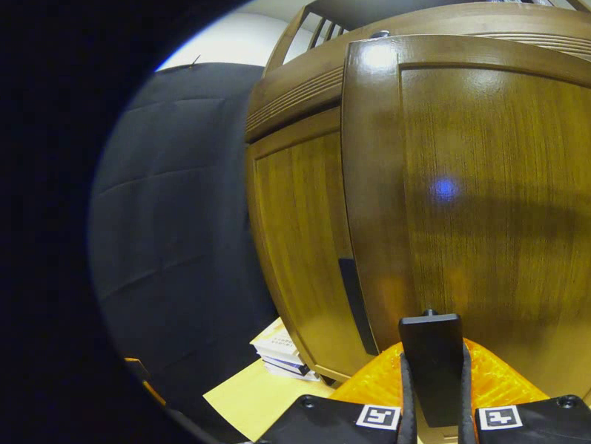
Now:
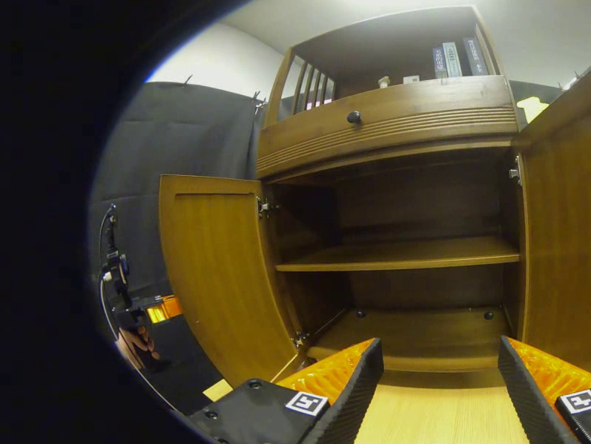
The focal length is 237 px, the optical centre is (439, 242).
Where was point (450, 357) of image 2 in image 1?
hidden
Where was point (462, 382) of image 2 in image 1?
hidden
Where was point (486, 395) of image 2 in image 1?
hidden
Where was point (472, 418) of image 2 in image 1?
hidden
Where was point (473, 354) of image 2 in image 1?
hidden
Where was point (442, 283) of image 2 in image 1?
hidden
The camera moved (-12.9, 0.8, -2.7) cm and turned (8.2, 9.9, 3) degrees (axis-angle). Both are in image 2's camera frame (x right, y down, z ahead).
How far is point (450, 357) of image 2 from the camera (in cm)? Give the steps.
Same point in image 1: hidden, so can't triangulate
Depth by eye ~ 48.4 cm
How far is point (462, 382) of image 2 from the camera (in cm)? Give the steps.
Same point in image 1: hidden, so can't triangulate
Depth by eye ~ 49.8 cm
